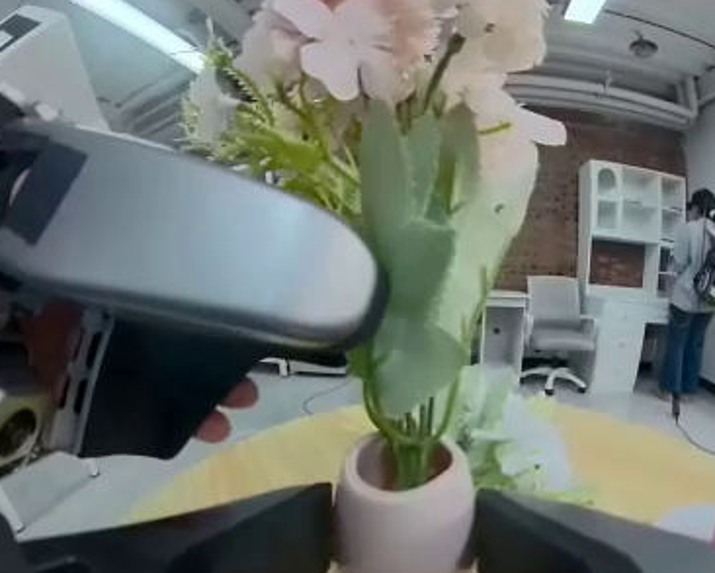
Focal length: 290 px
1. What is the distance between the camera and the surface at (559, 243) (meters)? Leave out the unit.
2.3
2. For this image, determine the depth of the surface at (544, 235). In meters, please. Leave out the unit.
2.3
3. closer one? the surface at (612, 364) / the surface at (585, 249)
surface at (612, 364)
